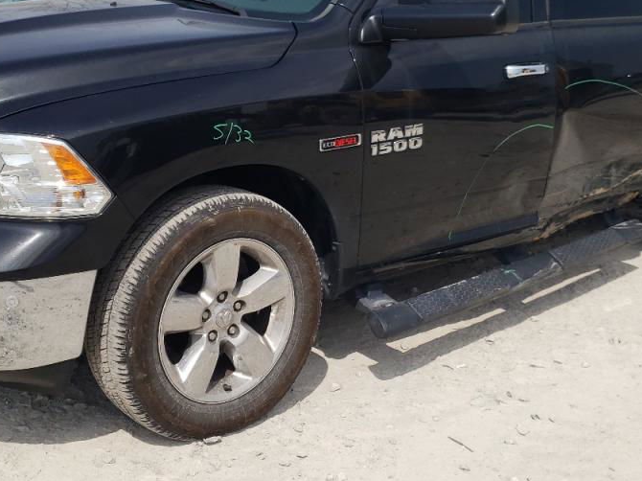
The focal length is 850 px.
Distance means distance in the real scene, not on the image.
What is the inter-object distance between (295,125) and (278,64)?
0.70 feet

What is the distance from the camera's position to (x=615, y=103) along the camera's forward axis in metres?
4.02

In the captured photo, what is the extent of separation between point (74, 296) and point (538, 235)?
2.33 metres

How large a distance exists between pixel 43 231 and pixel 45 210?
61mm

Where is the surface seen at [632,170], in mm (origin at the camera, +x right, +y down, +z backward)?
(1609, -367, -4402)

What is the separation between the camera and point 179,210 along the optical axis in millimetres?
2692

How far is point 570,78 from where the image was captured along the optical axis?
12.3 ft

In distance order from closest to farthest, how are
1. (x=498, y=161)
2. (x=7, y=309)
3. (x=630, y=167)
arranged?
1. (x=7, y=309)
2. (x=498, y=161)
3. (x=630, y=167)

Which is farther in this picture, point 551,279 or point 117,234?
point 551,279

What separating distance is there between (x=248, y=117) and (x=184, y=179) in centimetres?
29

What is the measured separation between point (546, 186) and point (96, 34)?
6.98 ft

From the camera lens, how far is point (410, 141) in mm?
3208

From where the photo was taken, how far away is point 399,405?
3.38 meters

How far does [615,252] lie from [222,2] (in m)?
3.14

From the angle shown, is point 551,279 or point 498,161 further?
point 551,279

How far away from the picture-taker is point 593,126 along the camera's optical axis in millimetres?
3950

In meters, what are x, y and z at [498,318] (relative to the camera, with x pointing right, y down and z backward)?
(0.87, 0.38, -4.25)

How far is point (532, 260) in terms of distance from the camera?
3985 mm

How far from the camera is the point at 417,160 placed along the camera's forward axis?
3.25m

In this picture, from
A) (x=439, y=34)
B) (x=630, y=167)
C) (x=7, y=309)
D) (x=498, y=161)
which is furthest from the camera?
(x=630, y=167)

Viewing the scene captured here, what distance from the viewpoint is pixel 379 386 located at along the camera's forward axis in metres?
3.52

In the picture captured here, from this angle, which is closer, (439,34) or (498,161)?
(439,34)

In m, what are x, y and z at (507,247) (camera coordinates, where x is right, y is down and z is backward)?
(0.88, 0.03, -4.05)
